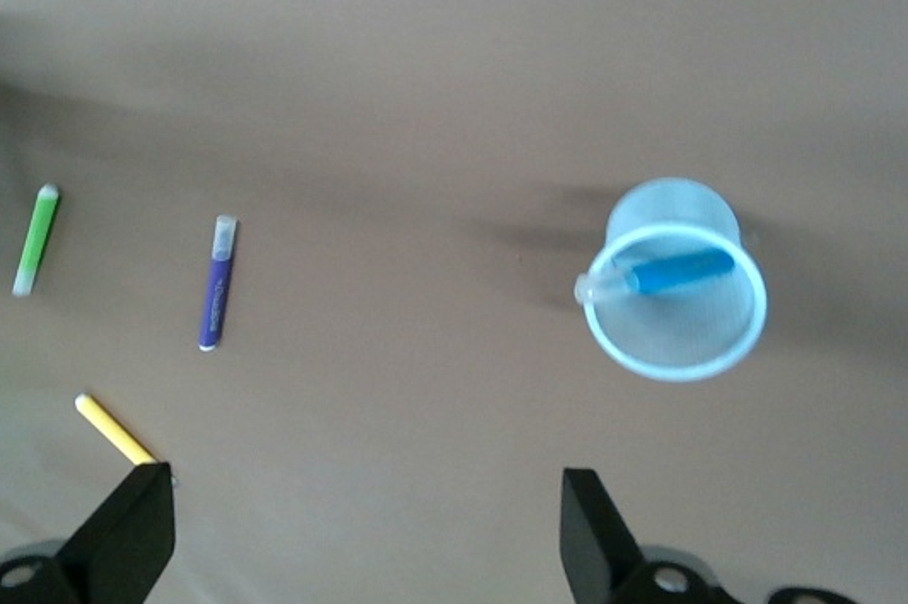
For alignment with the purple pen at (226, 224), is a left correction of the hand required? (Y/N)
Y
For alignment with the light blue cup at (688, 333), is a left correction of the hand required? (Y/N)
N
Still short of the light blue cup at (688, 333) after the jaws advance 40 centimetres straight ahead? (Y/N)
N
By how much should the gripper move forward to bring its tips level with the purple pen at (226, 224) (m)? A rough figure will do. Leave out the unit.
0.38
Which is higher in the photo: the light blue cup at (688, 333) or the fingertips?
the light blue cup at (688, 333)
